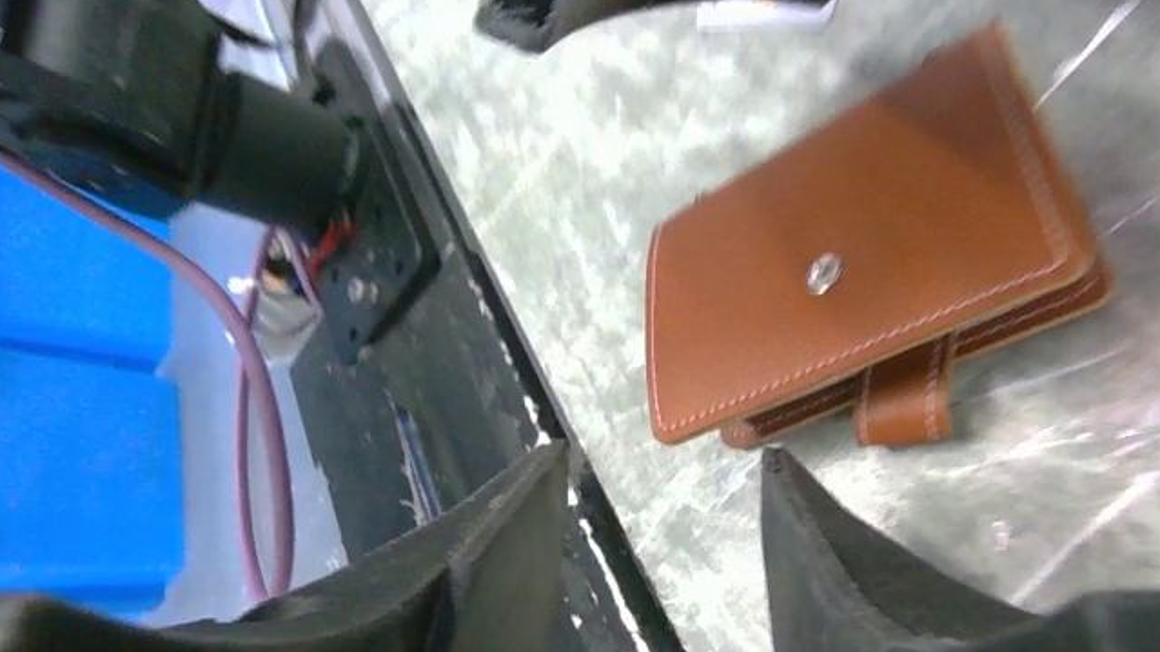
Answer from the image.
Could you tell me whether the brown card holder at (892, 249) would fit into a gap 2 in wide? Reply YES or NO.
NO
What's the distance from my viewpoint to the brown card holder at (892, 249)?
About 6.6 in.
